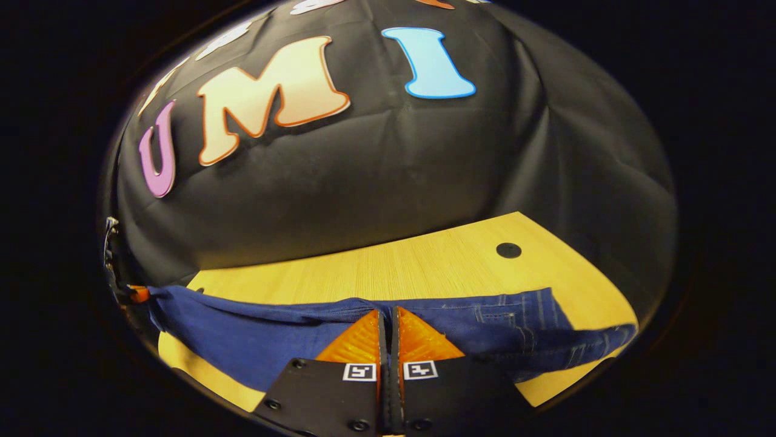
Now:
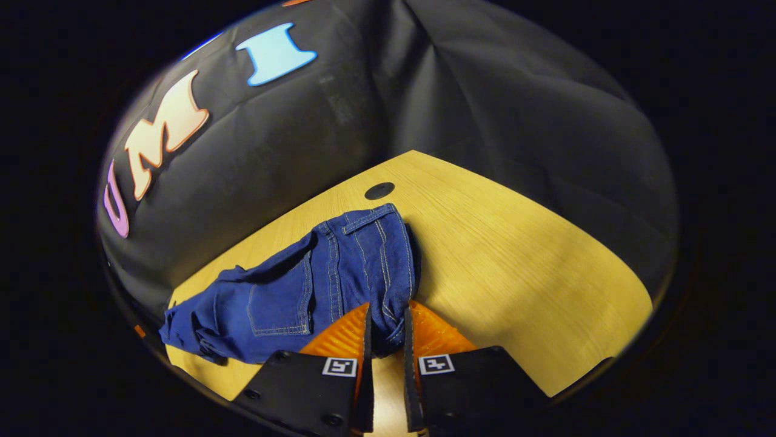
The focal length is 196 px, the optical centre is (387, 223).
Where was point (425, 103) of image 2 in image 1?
[535, 169]
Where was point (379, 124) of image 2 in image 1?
[502, 180]
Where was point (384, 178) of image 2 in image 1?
[506, 238]
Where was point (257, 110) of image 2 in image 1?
[412, 126]
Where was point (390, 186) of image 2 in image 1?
[517, 248]
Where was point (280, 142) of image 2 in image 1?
[424, 171]
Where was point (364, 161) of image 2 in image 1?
[478, 211]
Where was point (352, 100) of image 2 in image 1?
[492, 152]
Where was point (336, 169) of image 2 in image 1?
[458, 212]
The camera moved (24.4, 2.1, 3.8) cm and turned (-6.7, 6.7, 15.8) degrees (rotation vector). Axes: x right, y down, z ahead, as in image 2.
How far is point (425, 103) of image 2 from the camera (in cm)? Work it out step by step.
In image 1: (535, 169)
Lens distortion: too large to triangulate
Estimated depth ≈ 47.5 cm
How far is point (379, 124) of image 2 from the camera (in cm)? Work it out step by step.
In image 1: (502, 180)
Lens distortion: too large to triangulate
Estimated depth ≈ 46.5 cm
